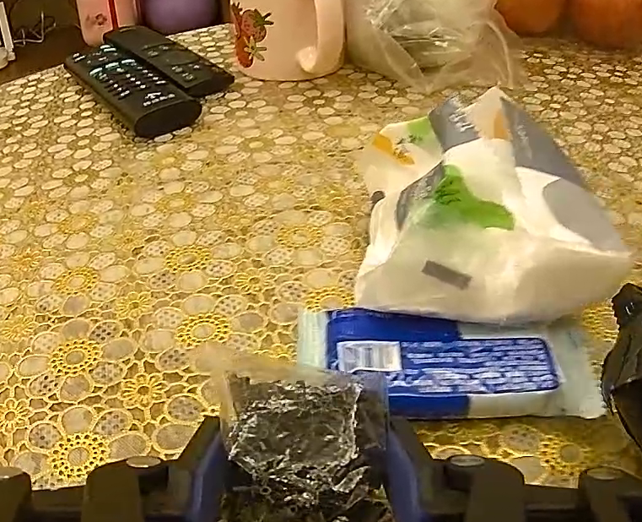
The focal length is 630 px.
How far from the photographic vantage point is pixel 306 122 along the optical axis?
36.2cm

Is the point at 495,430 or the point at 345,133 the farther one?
the point at 345,133

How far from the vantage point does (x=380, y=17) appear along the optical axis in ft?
1.210

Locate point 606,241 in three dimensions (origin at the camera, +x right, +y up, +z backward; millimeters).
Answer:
(92, 7, -189)

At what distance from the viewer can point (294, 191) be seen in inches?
11.83

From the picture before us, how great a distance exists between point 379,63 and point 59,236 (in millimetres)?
226

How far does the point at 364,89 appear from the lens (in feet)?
1.307

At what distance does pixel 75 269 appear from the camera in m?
0.258

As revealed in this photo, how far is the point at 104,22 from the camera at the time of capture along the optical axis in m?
1.408

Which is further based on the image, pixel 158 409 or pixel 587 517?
pixel 158 409

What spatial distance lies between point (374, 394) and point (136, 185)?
212mm

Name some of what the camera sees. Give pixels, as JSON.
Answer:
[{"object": "clear-wrapped dark snack", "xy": [307, 453]}]

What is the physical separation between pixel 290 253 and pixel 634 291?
0.140m

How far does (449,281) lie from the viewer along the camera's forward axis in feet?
0.626

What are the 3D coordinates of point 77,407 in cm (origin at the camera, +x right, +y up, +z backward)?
(-8.2, -4.9, -19.7)

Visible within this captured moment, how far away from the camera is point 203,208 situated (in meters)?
0.291

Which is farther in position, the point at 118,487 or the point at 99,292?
the point at 99,292

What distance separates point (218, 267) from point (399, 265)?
3.64 inches
